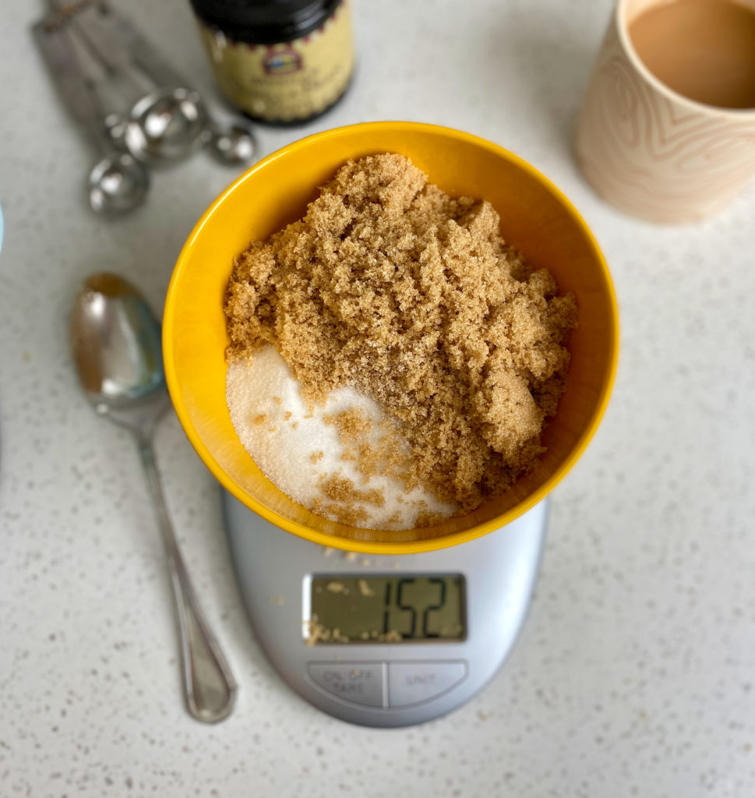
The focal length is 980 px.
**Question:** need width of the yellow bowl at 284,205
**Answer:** Roughly 5.5 in.

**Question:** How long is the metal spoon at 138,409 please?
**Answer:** That's around 7.0 in.

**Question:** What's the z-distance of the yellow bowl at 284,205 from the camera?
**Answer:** Its depth is about 12.7 in.

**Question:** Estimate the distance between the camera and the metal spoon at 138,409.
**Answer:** The metal spoon at 138,409 sits about 15.0 in away.

